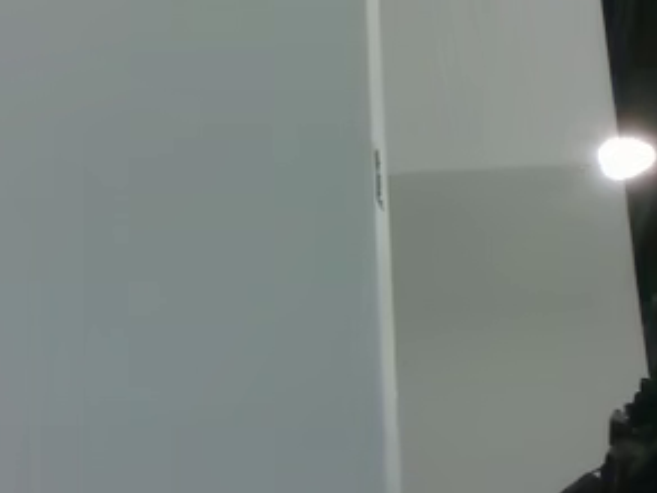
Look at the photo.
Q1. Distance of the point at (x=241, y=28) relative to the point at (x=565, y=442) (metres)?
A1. 1.02 meters

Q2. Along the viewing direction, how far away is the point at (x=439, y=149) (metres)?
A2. 2.05 meters

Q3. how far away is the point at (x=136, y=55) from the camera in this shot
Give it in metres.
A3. 1.00 meters

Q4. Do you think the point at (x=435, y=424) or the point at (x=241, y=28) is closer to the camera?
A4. the point at (x=241, y=28)

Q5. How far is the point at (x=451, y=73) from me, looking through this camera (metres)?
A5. 2.10 meters

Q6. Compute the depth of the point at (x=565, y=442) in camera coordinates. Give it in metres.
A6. 1.85 meters

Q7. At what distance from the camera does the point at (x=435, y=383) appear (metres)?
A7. 1.90 meters

